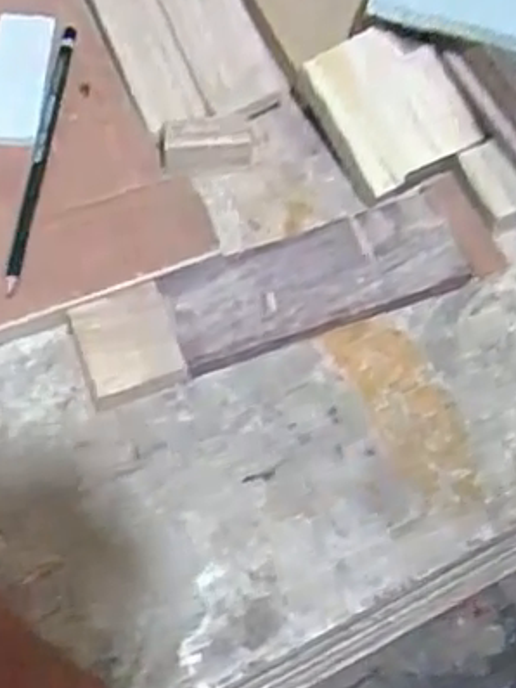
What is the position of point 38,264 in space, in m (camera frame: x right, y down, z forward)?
(-0.106, -0.037, 0.482)

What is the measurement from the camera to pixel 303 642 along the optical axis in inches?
16.92

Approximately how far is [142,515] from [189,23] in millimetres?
318

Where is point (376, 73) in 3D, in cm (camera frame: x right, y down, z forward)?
(6.0, -13.5, 52.2)

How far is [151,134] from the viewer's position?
524 millimetres

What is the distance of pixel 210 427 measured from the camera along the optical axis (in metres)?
0.475

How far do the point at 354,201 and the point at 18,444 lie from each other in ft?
0.692

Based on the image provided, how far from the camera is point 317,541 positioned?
17.69 inches

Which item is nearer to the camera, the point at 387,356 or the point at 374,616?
the point at 374,616

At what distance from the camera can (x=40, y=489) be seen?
0.457 m

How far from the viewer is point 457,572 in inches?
18.20

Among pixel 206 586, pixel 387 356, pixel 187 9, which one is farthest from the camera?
pixel 187 9

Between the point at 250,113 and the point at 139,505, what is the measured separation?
0.708 ft

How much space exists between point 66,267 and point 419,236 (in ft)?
0.579

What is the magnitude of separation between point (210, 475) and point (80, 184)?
6.53 inches

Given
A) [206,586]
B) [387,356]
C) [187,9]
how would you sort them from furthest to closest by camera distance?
[187,9] > [387,356] > [206,586]

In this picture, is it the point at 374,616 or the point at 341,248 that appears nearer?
the point at 374,616

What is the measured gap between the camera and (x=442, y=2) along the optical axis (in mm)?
509

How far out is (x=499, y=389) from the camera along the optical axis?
489 millimetres

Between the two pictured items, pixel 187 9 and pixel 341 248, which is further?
pixel 187 9

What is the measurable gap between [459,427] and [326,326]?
3.21 inches

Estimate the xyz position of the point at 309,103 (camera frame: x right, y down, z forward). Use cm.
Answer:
(2.6, -12.3, 53.2)

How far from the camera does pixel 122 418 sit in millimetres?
473
